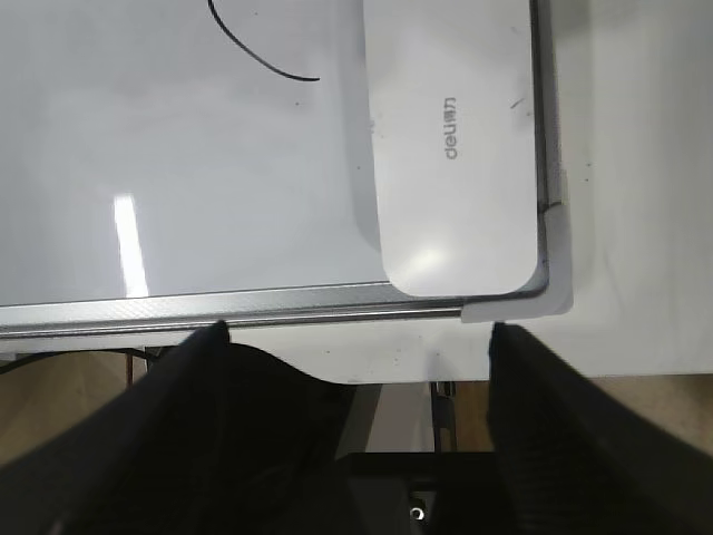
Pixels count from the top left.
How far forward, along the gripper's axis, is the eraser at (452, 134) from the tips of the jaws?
I'd say 10 centimeters.
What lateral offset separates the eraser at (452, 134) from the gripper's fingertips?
Probably 4 centimeters to the right.
